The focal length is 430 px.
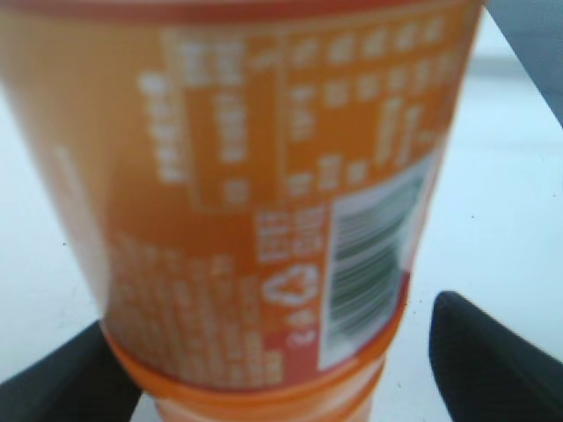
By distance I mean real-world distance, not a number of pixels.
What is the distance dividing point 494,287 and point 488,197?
0.068m

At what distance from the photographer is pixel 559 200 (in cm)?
25.8

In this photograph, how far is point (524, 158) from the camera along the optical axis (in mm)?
288

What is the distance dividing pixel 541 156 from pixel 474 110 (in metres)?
0.064

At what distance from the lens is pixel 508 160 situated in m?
0.288

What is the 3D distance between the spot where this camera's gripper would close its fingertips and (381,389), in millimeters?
79

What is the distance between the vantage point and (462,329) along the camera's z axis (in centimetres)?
10.1

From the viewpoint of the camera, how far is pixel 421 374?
0.589 ft

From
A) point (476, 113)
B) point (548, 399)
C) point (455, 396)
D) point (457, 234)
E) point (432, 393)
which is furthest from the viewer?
point (476, 113)

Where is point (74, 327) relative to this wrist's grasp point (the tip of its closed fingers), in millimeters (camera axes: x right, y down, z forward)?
(-95, 23, 75)

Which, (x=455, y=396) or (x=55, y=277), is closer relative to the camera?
(x=455, y=396)

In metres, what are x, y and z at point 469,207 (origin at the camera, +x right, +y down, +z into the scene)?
(0.110, 0.006, 0.255)

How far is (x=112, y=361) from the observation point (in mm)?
95

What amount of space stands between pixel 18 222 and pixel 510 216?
0.275 m

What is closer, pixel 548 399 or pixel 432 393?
pixel 548 399

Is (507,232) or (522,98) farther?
(522,98)

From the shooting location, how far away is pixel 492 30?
0.450 metres

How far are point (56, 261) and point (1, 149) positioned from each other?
115 millimetres

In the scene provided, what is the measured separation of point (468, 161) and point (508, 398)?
0.228 m

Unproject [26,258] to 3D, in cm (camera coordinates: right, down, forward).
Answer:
(-12.9, 3.1, 22.2)

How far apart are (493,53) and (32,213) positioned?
403mm

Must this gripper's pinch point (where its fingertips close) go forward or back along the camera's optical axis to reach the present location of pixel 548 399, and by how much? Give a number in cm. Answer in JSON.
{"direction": "back", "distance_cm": 4.8}

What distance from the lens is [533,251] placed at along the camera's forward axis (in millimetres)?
230

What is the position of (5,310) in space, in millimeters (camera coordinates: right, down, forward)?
(-126, 52, 200)

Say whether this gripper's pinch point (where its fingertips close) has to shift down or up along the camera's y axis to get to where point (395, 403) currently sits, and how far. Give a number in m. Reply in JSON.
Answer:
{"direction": "down", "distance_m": 0.045}

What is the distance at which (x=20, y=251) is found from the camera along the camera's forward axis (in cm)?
22.5

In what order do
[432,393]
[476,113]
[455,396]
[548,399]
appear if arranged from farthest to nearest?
[476,113], [432,393], [455,396], [548,399]
